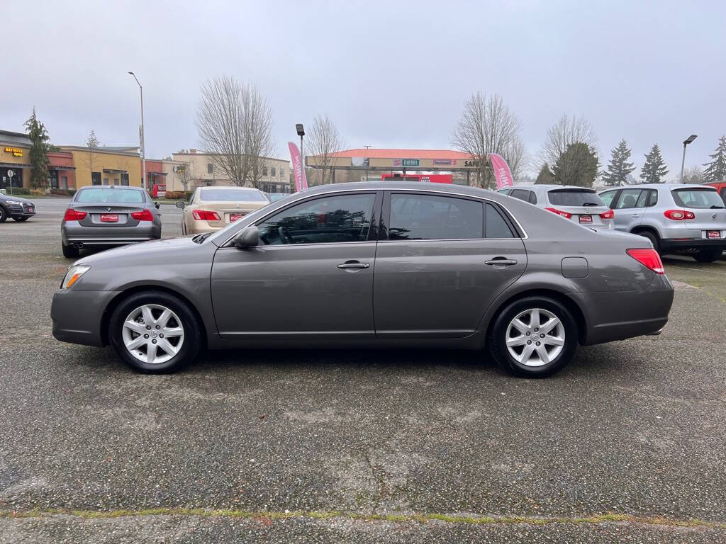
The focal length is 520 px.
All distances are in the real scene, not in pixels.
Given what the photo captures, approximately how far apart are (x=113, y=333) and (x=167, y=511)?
2029 mm

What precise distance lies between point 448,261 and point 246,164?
1301 inches

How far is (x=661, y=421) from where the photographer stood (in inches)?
132

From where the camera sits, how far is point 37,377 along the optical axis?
3.94 m

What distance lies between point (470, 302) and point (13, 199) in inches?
861

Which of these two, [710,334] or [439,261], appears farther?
[710,334]

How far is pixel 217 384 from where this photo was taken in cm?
388

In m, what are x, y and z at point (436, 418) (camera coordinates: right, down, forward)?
(0.48, 0.95, 3.36)

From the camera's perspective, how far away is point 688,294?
7469 mm

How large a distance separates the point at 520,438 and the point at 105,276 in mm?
3219

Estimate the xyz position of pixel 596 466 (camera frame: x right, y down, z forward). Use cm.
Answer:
(127, 106, 280)

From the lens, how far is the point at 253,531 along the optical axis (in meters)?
2.25

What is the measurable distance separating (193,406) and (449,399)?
1.77 meters

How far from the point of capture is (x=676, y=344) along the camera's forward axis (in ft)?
16.6

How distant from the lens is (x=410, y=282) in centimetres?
395

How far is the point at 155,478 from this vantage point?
264 centimetres

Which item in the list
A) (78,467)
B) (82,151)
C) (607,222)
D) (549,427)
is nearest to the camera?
(78,467)

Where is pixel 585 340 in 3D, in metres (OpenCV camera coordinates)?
(1.76, 0.54, 4.08)

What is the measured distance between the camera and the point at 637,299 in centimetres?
404

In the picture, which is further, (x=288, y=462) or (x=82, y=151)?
(x=82, y=151)

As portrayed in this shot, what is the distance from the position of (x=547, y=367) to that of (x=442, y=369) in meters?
0.82

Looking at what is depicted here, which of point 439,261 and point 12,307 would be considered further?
point 12,307

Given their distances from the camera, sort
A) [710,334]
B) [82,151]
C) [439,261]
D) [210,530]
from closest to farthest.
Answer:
[210,530] → [439,261] → [710,334] → [82,151]
